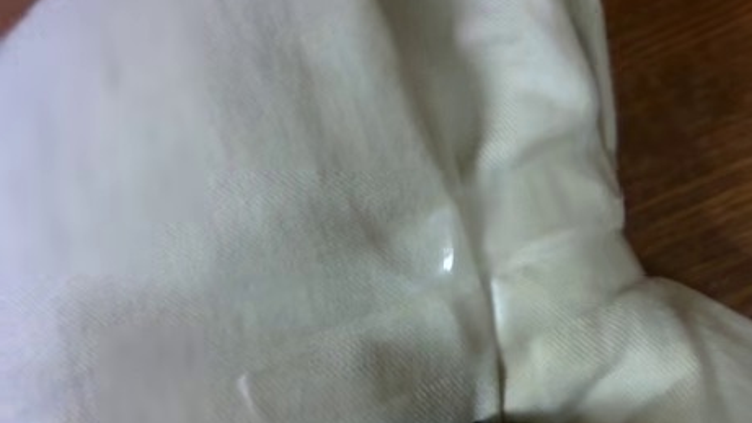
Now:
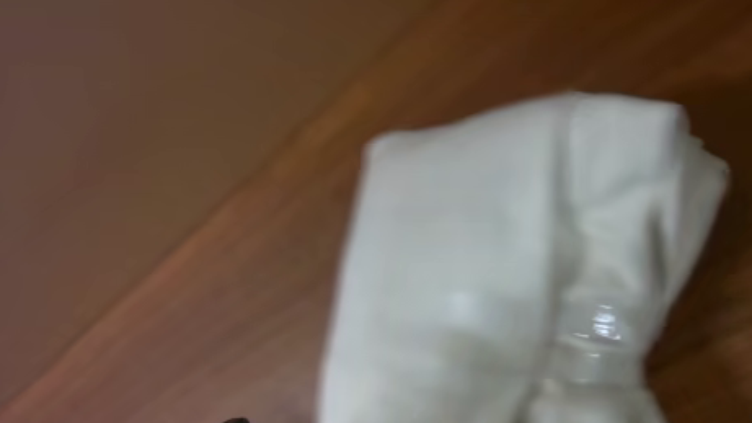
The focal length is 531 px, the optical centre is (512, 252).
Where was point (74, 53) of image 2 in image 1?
out of view
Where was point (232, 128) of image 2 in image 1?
out of view
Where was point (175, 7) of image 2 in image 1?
out of view
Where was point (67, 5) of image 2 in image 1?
out of view
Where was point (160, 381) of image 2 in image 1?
out of view
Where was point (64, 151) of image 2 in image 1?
out of view
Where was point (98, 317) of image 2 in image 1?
out of view
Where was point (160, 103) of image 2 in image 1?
out of view
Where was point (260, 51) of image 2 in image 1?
out of view
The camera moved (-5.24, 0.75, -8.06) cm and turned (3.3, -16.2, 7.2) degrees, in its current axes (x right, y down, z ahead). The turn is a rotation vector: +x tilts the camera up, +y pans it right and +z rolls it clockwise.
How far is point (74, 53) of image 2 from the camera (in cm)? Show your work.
Same point in image 1: out of view, so can't triangulate
Depth by eye ≈ 23.8 cm
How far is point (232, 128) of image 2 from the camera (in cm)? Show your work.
Same point in image 1: out of view, so can't triangulate
Depth by eye ≈ 32.1 cm
